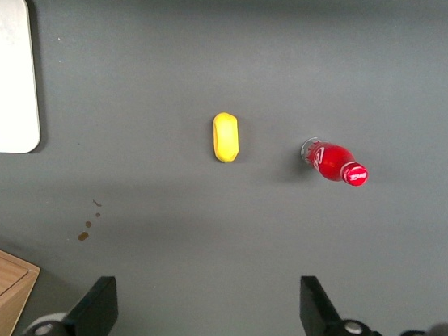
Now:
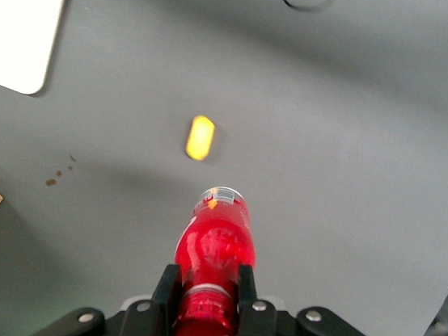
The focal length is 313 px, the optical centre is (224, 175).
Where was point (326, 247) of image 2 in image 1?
[395, 209]
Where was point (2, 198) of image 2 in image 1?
[38, 268]
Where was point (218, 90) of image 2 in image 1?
[228, 79]
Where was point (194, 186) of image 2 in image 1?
[236, 192]
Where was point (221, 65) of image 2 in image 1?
[223, 50]
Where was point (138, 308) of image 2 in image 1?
on the gripper
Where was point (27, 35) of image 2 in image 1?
[5, 89]
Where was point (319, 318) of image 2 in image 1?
on the gripper
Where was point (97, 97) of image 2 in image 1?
[101, 130]
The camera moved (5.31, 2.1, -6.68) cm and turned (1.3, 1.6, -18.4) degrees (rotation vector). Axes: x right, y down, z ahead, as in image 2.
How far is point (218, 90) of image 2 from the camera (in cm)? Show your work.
Same point in image 1: (228, 79)
Lens distortion: small
With the camera's turn undone = (228, 79) rotated by (-1.3, -1.6, 18.4) degrees = (248, 91)
Parallax in x = 248 - 218 = 30 px
Pixels from centre = 248 - 224 = 24 px
Depth = (focal length * move right - pixels from centre * move ahead) / parallax = (313 * 5.31 - 24 * (-6.68)) / 30 = (1662.03 - (-160.32)) / 30 = 1822.35 / 30 = 60.7 cm
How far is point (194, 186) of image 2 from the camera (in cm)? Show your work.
Same point in image 1: (236, 192)
Lens distortion: small
With the camera's turn undone = (236, 192) rotated by (-1.3, -1.6, 18.4) degrees = (220, 201)
Parallax in x = 220 - 194 = 26 px
Pixels from centre = 220 - 224 = -4 px
Depth = (focal length * move right - pixels from centre * move ahead) / parallax = (313 * 5.31 - (-4) * (-6.68)) / 26 = (1662.03 - 26.72) / 26 = 1635.31 / 26 = 62.9 cm
